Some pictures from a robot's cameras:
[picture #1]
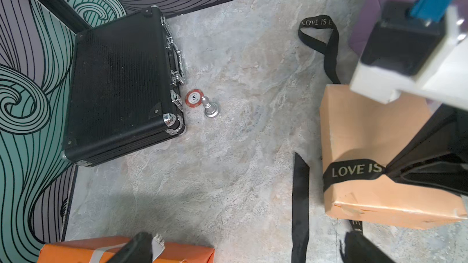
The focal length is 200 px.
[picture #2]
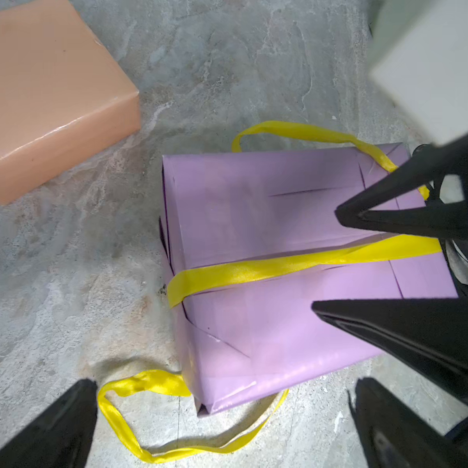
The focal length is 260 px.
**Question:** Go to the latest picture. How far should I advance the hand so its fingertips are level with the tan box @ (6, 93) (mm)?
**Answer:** 199 millimetres.

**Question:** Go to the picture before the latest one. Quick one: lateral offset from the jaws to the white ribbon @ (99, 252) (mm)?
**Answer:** Left 163 millimetres.

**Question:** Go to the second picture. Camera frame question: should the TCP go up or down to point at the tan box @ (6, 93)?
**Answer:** Up.

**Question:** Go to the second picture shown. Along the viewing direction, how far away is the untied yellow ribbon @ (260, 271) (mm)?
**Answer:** 180 millimetres.

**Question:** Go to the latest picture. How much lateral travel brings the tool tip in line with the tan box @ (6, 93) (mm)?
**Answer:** Left 193 millimetres.

